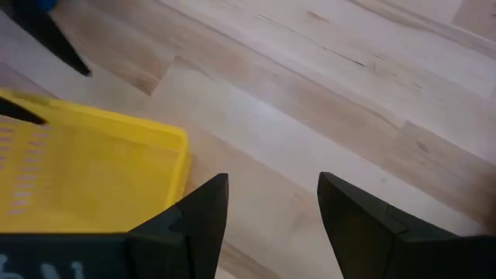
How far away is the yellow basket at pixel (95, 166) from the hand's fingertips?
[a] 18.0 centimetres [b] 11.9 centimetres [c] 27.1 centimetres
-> a
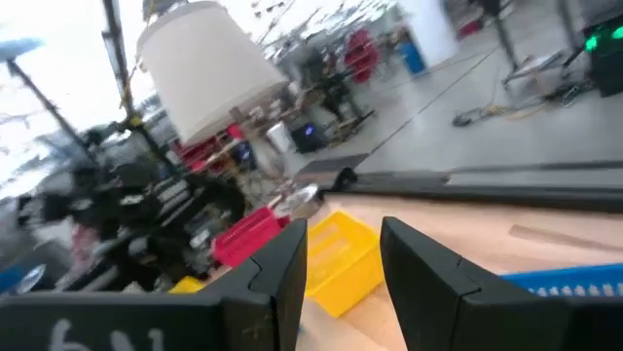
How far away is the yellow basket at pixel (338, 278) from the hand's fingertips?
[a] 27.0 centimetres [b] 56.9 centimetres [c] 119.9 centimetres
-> a
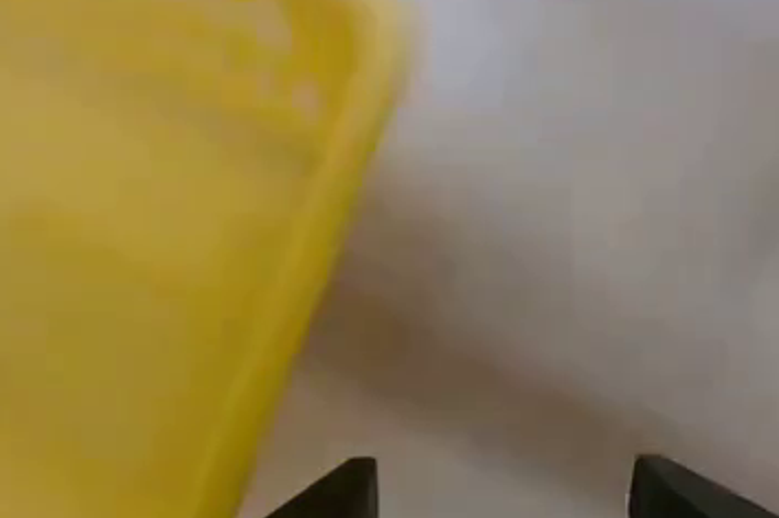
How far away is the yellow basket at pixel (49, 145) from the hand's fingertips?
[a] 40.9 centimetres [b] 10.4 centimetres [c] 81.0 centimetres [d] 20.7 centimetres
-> b
